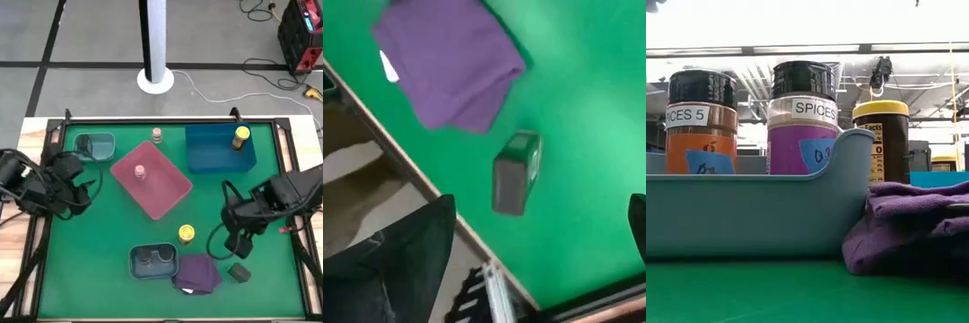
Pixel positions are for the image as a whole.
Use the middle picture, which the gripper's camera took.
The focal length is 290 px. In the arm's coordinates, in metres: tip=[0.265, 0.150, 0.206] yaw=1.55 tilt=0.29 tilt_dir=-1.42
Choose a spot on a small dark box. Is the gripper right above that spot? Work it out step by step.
Small dark box: at (516, 172)
Going straight down, the gripper lands at: (591, 98)
Error right in the image ≈ -0.052 m
Error up in the image ≈ -0.048 m
Image right, in the arm's axes = (cos(yaw), sin(yaw)) = (cos(1.55), sin(1.55)) = (0.021, 1.000)
Image up, in the arm's axes = (-sin(yaw), cos(yaw)) = (-1.000, 0.021)
Move = error right × image right + error up × image up = -0.052 × (0.021, 1.000) + (-0.048) × (-1.000, 0.021) = (0.047, -0.053) m
Goal = tip + move = (0.265, 0.150) + (0.047, -0.053) = (0.312, 0.097) m
Length of the move = √(0.047² + (-0.053)²) = 0.071 m
Lined up (within 0.02 m)? 0.071 ≥ 0.02, so no
